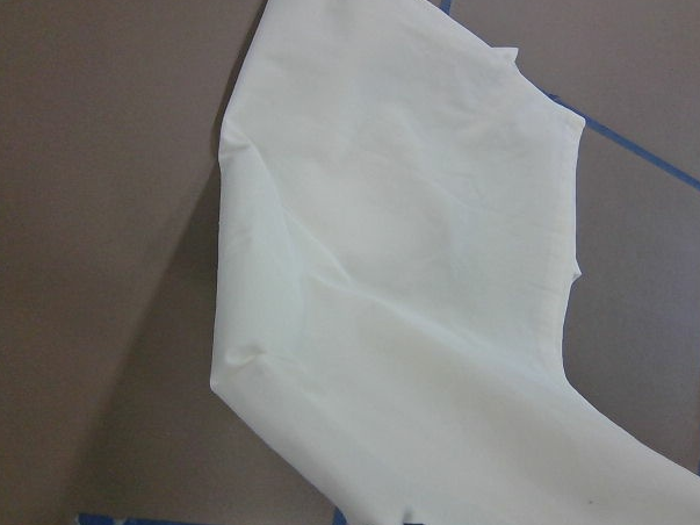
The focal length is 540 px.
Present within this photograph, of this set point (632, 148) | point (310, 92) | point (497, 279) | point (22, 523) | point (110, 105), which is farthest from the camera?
point (632, 148)

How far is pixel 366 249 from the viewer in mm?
382

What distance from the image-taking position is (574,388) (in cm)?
46.7

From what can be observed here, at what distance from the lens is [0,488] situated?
0.279 metres

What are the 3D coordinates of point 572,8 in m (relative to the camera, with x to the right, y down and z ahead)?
(0.221, -0.251, 0.531)

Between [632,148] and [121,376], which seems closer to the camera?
[121,376]

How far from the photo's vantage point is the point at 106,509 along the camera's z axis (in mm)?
299

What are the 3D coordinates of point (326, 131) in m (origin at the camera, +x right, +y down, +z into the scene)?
(-0.016, -0.092, 0.380)

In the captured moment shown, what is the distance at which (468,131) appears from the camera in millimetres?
439

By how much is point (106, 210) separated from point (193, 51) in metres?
0.121

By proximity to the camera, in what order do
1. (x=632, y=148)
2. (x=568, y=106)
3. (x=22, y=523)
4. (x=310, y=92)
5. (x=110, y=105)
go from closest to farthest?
(x=22, y=523) → (x=110, y=105) → (x=310, y=92) → (x=568, y=106) → (x=632, y=148)

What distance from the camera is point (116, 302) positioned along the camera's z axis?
1.032ft

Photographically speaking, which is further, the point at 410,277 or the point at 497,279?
the point at 497,279

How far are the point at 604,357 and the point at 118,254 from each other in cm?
41.7

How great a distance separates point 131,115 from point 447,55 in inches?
9.77

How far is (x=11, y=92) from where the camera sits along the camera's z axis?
0.997ft

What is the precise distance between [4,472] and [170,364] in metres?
0.097

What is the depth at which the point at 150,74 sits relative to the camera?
341mm

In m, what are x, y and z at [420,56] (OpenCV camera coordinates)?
(0.055, -0.161, 0.423)

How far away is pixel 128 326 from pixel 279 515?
0.494 ft

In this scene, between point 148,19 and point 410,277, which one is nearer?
point 148,19

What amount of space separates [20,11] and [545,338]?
434mm

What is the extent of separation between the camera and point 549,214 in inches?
18.49
